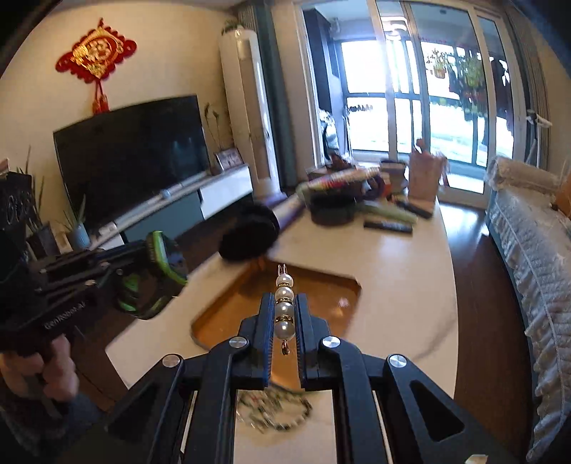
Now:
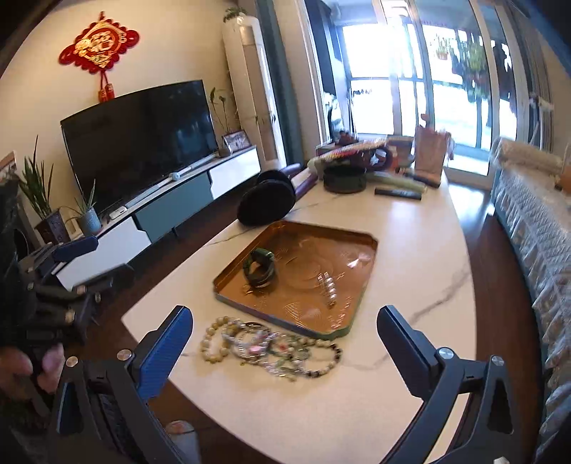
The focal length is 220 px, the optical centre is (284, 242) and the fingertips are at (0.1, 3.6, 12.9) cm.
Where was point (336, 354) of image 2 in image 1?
[305, 410]
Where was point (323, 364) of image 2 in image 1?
[292, 418]
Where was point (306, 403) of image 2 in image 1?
[274, 453]
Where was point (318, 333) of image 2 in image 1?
[288, 389]
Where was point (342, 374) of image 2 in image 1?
[310, 428]
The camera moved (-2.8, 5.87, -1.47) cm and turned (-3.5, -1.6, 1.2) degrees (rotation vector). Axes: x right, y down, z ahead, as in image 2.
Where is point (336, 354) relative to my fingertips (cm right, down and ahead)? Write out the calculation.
Same point in image 1: (305, 410)
Lens distortion: too large to triangulate
Depth ~ 25.5 cm
Right of the camera ~ 6.8 cm
Down from the camera ~ 14.6 cm
Offset = (right, down, depth) - fingertips = (6.8, 14.6, 25.5) - (0.1, 3.6, 12.9) = (6.7, 11.0, 12.6) cm
Between the fingers? no
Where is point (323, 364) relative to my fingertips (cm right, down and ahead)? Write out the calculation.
Same point in image 1: (292, 418)
Lens distortion: too large to triangulate
Depth ~ 24.9 cm
Right of the camera ~ 5.0 cm
Down from the camera ~ 15.7 cm
Offset = (right, down, depth) - fingertips = (5.0, 15.7, 24.9) - (0.1, 3.6, 12.9) = (4.9, 12.1, 12.0) cm
Between the fingers? no
